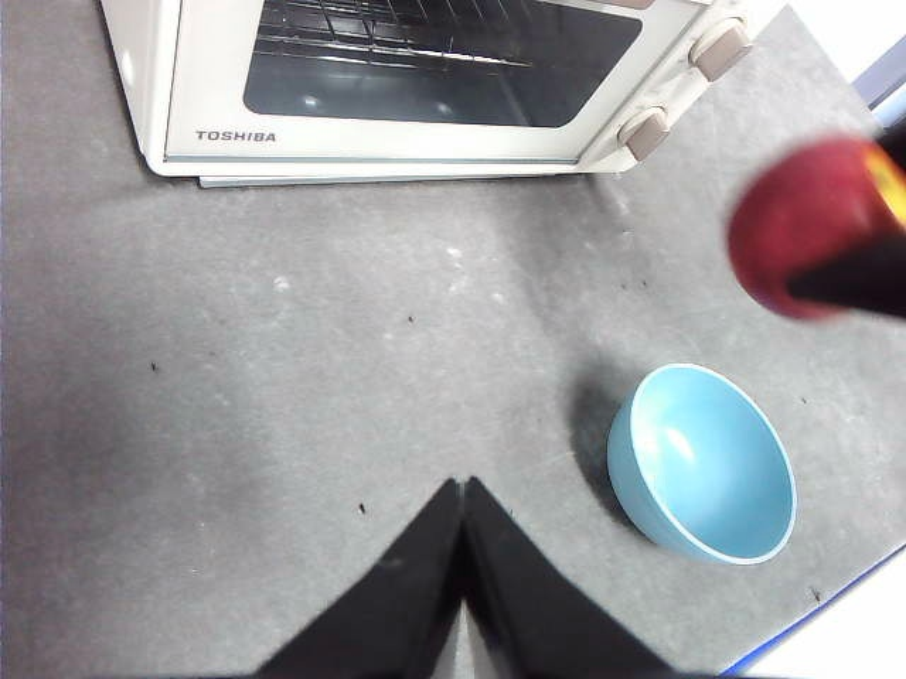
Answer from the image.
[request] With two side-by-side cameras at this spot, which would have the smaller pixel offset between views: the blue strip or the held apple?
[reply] the blue strip
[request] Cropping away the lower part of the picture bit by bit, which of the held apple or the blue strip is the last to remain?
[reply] the held apple
